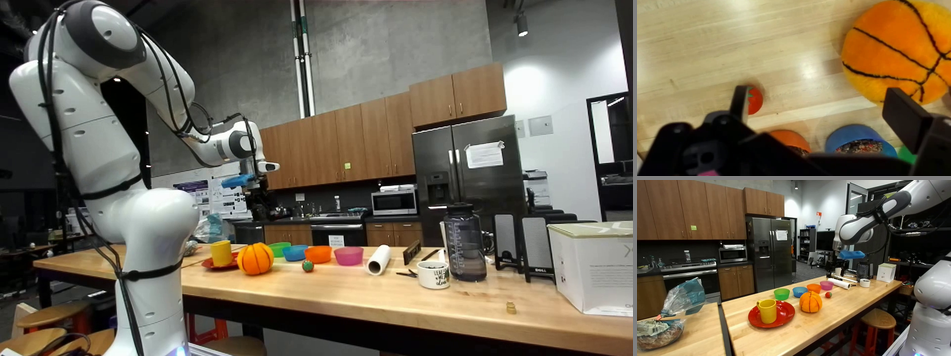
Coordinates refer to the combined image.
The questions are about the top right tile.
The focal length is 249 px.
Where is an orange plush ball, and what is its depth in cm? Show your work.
Position in the image: (907, 51)
Edge pixels: (865, 11), (945, 93)
Size in pixels = sqrt((945 - 865)^2 + (93 - 11)^2) = 115 px
Actual size: about 12.7 cm
Distance = focal length * actual size / size in pixels = 249 * 12.7 / 115 = 27.5 cm
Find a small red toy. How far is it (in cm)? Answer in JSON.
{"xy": [756, 100], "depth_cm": 36.7}
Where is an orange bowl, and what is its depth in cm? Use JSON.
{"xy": [790, 138], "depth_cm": 42.0}
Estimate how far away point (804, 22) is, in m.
0.349
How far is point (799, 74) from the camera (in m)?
0.386
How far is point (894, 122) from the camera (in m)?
0.147
